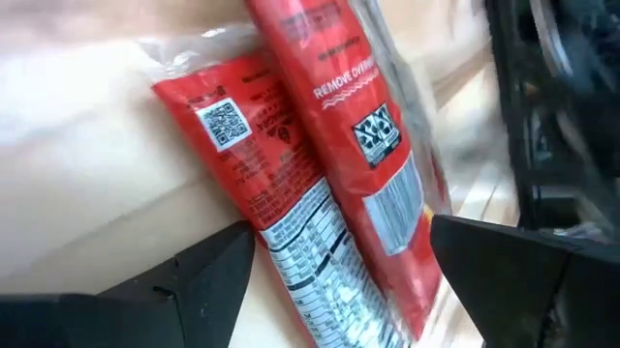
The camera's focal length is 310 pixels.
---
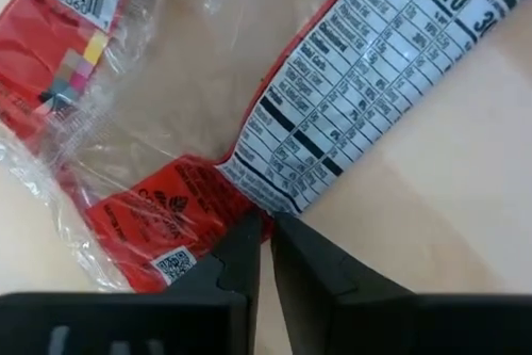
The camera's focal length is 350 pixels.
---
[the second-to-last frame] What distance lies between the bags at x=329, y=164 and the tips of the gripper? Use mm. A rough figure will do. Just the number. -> 25
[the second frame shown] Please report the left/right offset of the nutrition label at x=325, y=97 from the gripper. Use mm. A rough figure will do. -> 14 right
